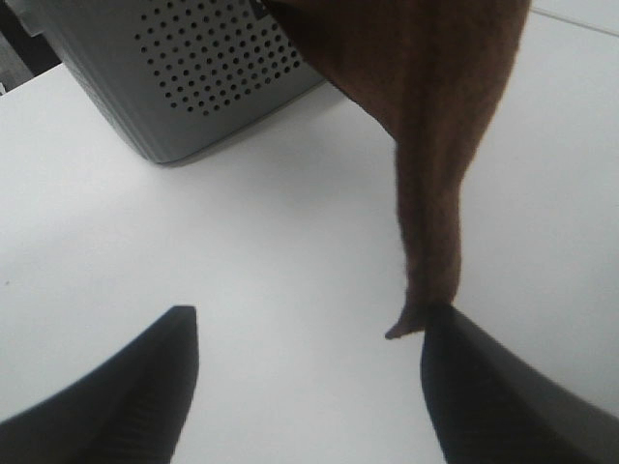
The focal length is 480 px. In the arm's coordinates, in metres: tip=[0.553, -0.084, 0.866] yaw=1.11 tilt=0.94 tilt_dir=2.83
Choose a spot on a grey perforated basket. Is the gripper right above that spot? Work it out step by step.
Grey perforated basket: pixel (200, 55)
Where the gripper would land: (357, 426)
Gap right in the image: about -0.079 m
Gap up in the image: about 0.207 m
Image right, in the arm's axes = (cos(yaw), sin(yaw)) = (cos(1.11), sin(1.11)) = (0.445, 0.896)
Image up, in the arm's axes = (-sin(yaw), cos(yaw)) = (-0.896, 0.445)
Move = gap right * image right + gap up * image up = -0.079 * (0.445, 0.896) + 0.207 * (-0.896, 0.445) = (-0.221, 0.021) m
Target = tip + move = (0.553, -0.084) + (-0.221, 0.021) = (0.332, -0.063) m
Distance to move = sqrt((-0.221)^2 + 0.021^2) = 0.222 m
Lined up (within 0.02 m)? 0.222 >= 0.02, so no
